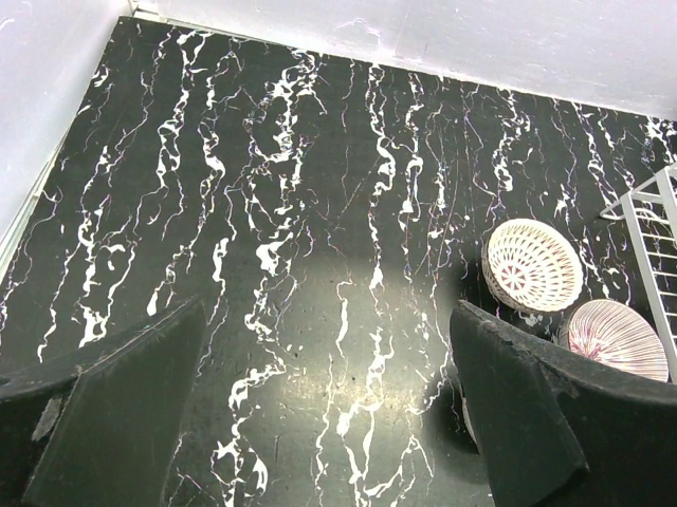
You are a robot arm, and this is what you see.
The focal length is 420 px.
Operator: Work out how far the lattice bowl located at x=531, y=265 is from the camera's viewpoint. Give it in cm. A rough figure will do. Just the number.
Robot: 49
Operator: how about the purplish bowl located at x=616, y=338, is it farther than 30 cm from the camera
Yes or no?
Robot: yes
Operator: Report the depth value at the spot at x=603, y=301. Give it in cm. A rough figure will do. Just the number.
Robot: 44
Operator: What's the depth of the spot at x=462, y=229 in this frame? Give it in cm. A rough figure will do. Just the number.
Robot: 52
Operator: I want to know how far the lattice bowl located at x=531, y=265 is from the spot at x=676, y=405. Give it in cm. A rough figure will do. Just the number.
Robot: 47
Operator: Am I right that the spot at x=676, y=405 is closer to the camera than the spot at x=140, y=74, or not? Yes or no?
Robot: yes
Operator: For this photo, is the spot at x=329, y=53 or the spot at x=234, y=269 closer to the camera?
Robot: spot at x=234, y=269
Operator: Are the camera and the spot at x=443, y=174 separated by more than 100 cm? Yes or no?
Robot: no
